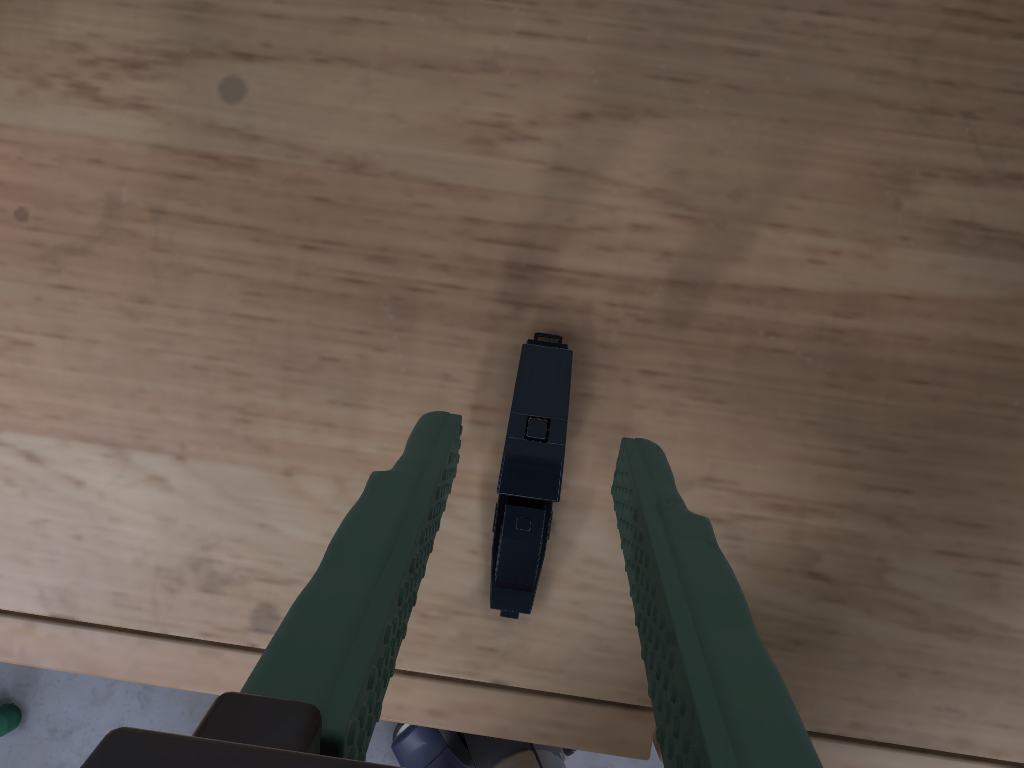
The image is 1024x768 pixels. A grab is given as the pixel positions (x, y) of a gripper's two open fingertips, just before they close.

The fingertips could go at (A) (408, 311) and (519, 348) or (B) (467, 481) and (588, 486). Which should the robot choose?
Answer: B

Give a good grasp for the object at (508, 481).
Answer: [[477, 407], [598, 429]]

